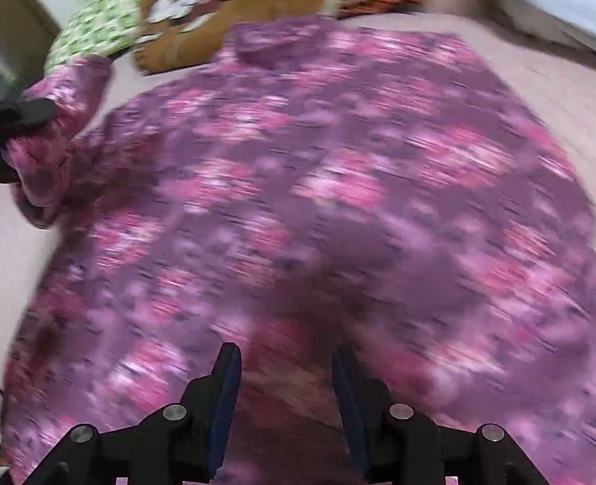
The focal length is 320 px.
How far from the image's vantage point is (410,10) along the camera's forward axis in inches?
13.55

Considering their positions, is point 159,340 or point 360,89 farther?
point 360,89

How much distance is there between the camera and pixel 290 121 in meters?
0.24

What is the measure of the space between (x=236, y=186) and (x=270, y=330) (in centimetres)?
11.0

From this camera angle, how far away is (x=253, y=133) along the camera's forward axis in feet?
0.82

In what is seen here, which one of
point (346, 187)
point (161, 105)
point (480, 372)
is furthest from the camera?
point (161, 105)

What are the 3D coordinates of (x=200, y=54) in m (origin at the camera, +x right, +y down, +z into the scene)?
(-0.127, -0.260, 0.367)

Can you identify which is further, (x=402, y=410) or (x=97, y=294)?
(x=97, y=294)

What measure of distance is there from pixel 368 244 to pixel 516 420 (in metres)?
0.12

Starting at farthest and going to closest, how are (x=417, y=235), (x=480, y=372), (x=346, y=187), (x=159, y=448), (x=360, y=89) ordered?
(x=360, y=89) → (x=346, y=187) → (x=417, y=235) → (x=480, y=372) → (x=159, y=448)

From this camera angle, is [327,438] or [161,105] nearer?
[327,438]

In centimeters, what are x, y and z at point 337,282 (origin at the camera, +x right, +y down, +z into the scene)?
(2.1, 2.1, 16.5)

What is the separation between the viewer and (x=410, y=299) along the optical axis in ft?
0.49

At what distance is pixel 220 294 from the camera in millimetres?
178

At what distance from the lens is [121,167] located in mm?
277

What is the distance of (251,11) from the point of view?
0.32 metres

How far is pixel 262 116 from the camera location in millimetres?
257

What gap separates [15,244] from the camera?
0.30 meters

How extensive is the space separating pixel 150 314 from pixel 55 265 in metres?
0.13

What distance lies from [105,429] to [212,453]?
137 mm

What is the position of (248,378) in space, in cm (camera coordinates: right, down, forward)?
(-2.4, 6.7, 14.7)

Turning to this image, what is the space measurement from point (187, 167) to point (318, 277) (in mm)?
154

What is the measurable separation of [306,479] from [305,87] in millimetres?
286
